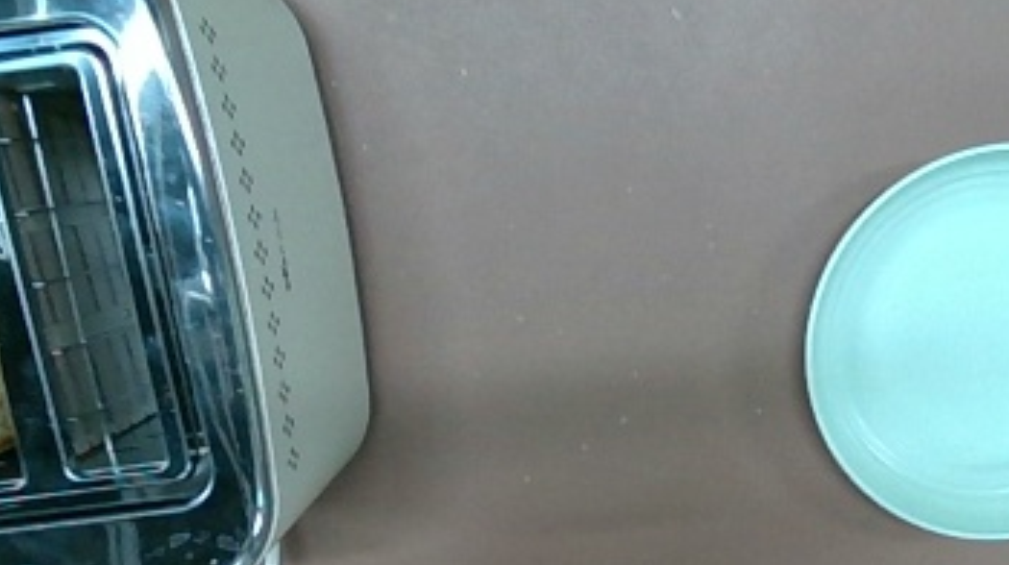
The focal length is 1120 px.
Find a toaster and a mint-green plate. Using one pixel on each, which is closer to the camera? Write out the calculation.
Toaster: at (108, 87), depth ≈ 36.1 cm
Mint-green plate: at (1007, 341), depth ≈ 56.8 cm
Depths: 36.1 < 56.8
Closer: toaster
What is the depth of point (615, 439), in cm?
58.2
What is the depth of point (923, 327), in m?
0.565
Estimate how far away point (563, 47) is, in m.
0.537
